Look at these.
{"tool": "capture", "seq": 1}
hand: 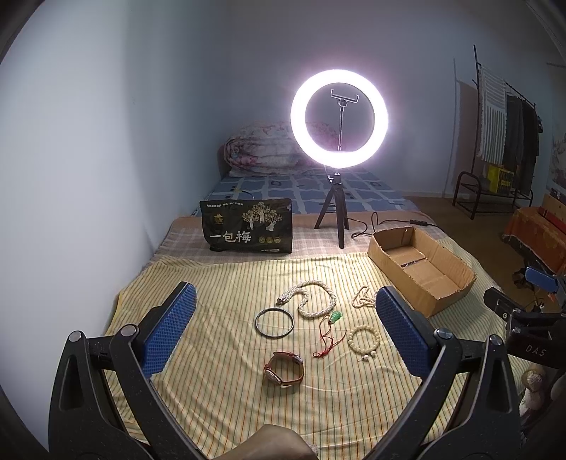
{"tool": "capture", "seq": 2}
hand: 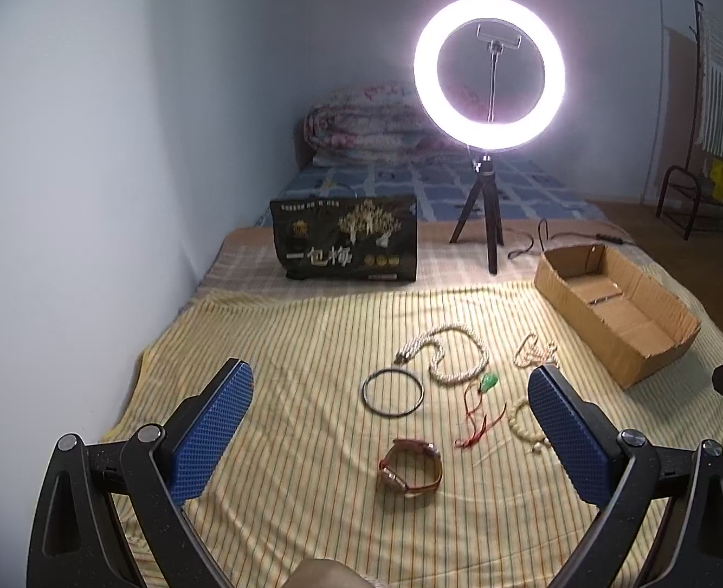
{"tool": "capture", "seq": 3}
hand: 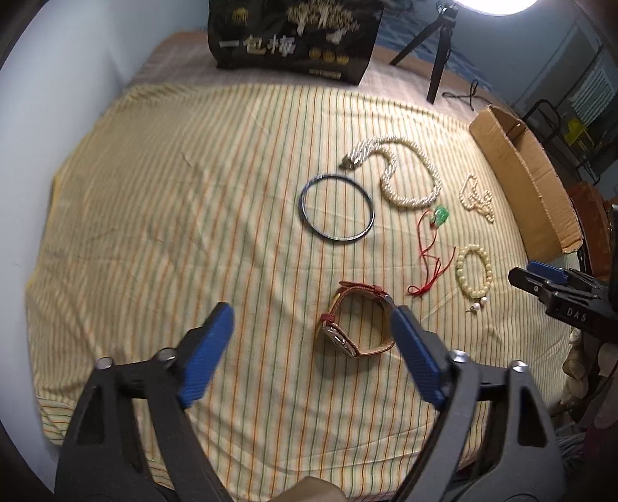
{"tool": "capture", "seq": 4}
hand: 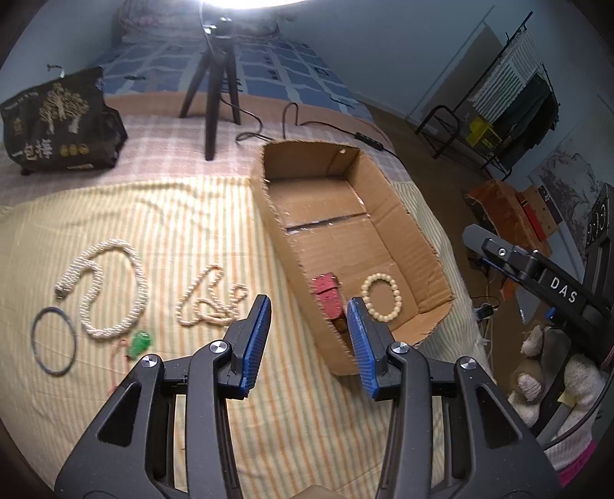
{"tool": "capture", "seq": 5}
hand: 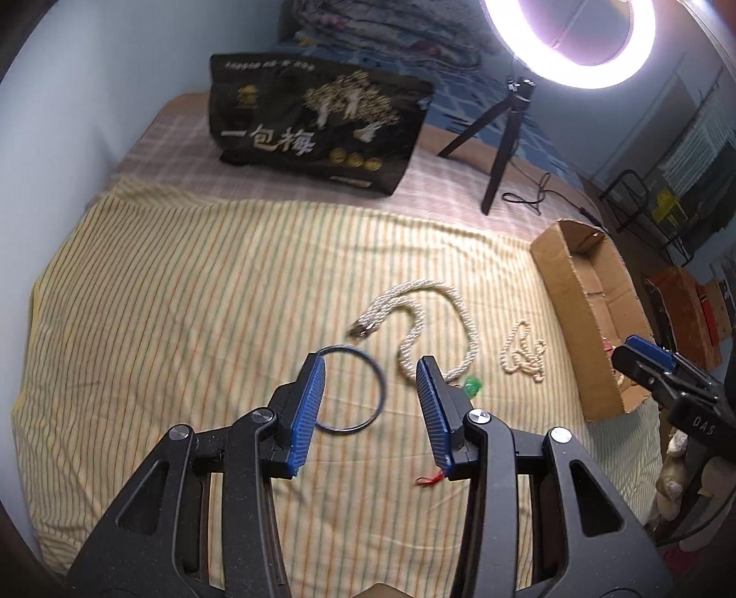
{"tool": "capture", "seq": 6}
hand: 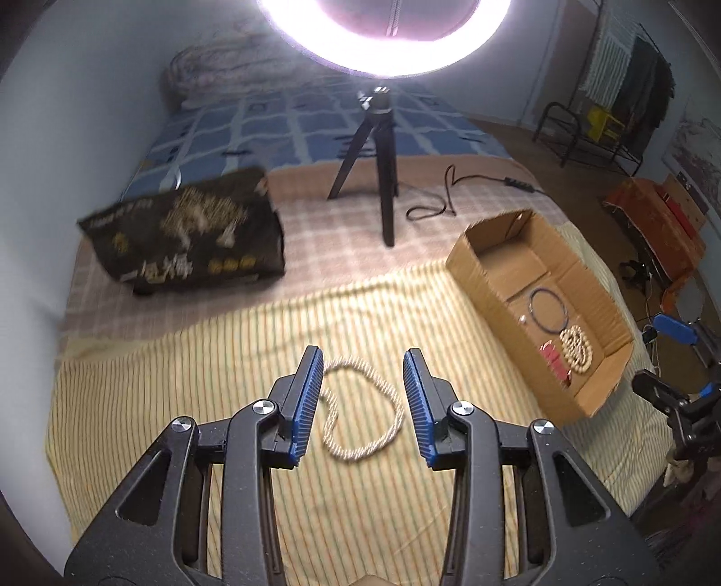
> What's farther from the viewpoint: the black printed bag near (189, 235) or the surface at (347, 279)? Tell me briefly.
I'd go with the surface at (347, 279).
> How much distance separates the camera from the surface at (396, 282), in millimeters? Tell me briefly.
Approximately 321 millimetres.
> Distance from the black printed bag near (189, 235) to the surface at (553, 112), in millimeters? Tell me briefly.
Around 2346 millimetres, point to point.
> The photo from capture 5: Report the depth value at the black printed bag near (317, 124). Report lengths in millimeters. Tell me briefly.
It's roughly 257 millimetres from the lens.
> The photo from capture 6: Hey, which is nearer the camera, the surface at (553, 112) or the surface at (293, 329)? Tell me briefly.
Looks like the surface at (293, 329).
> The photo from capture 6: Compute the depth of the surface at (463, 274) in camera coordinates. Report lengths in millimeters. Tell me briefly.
The depth is 309 millimetres.
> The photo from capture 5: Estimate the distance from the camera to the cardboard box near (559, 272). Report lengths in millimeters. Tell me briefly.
The cardboard box near (559, 272) sits about 289 millimetres away.
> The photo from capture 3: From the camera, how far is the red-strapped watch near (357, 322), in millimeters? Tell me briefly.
The depth is 180 millimetres.
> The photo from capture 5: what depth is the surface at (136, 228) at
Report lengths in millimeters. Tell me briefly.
Close to 218 millimetres.
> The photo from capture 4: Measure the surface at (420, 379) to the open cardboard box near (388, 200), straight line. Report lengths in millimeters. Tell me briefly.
approx 281 millimetres
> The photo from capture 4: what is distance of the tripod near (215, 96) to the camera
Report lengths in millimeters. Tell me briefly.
Depth: 254 millimetres.
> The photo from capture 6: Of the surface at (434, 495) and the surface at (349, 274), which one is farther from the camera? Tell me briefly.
The surface at (349, 274), I'd say.
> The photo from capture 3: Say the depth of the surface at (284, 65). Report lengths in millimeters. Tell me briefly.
About 273 millimetres.
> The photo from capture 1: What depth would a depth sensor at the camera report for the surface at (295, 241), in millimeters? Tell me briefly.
Depth: 621 millimetres.
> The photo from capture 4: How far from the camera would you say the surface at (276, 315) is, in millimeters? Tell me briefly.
The surface at (276, 315) sits about 223 millimetres away.
